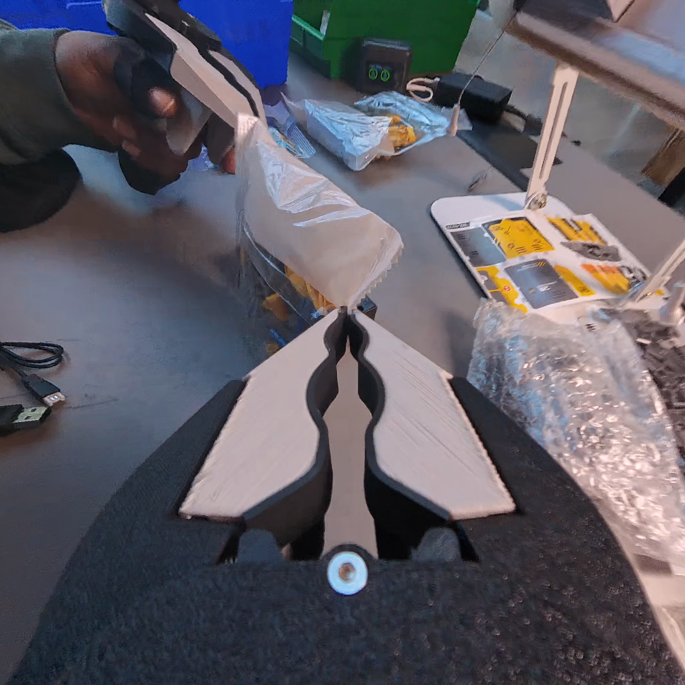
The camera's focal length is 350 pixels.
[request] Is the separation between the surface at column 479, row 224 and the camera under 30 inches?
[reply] Yes.
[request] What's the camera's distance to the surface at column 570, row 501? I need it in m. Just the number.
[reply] 0.064
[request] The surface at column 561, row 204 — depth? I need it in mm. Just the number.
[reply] 398
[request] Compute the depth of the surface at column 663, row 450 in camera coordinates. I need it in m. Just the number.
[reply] 0.182
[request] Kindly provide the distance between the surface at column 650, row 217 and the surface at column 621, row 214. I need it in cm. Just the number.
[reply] 3.9
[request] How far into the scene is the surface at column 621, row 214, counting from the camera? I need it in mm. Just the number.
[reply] 406
